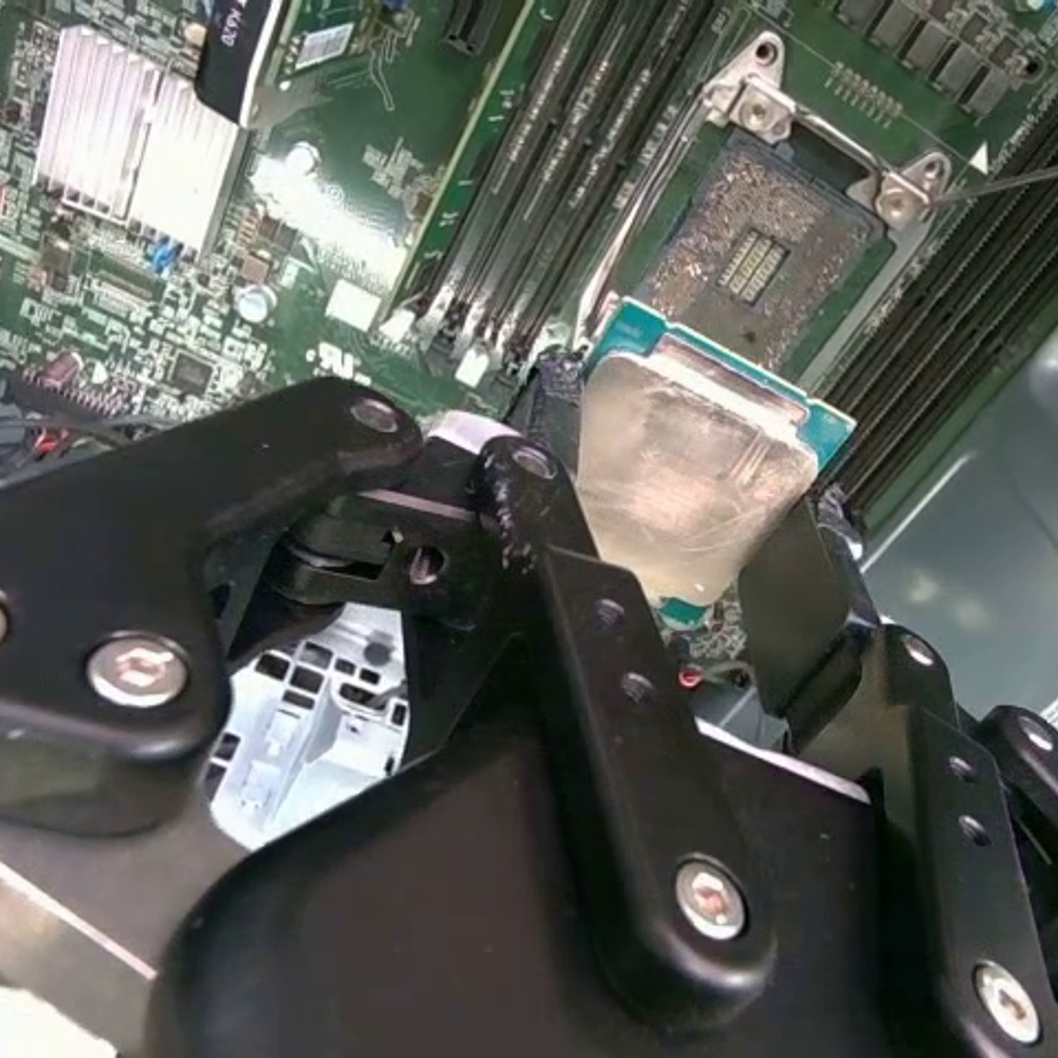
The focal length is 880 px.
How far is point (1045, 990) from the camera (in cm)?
7.0
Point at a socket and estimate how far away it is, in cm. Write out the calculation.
Location: (765, 239)
Opposite edges: (685, 210), (824, 300)
Apparent size = √((824 − 685)² + (300 − 210)²) = 166 px
Actual size ≈ 4.8 cm
Depth = focal length × actual size / apparent size = 880 × 4.8 / 166 = 25.4 cm
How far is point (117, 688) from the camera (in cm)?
5.8
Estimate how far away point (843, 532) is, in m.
0.15
